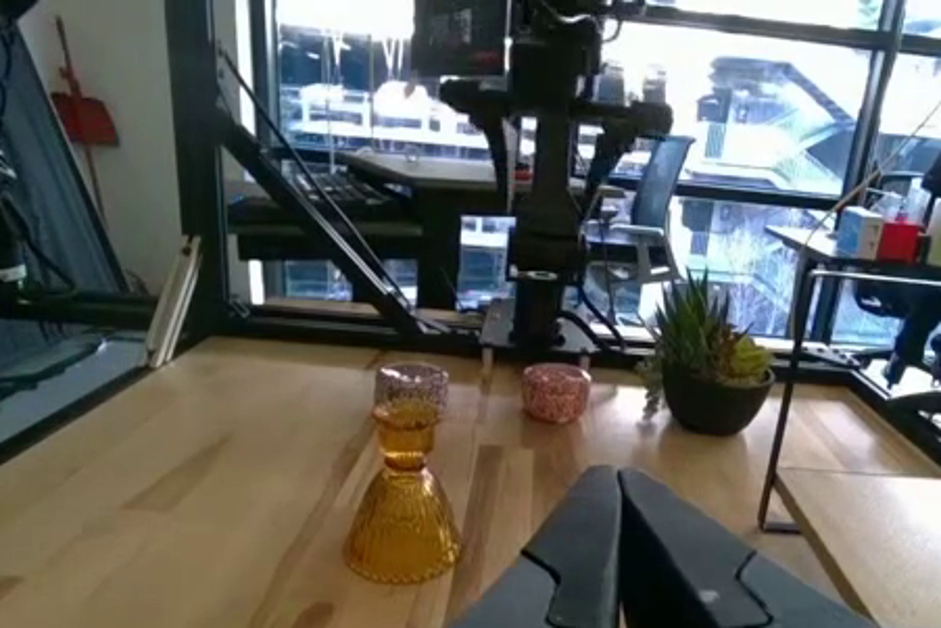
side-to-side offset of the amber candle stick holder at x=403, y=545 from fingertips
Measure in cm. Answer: left by 9.9
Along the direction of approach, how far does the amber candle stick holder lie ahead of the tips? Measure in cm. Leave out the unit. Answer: 23.0
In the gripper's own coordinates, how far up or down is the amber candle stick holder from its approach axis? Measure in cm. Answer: down by 16.8
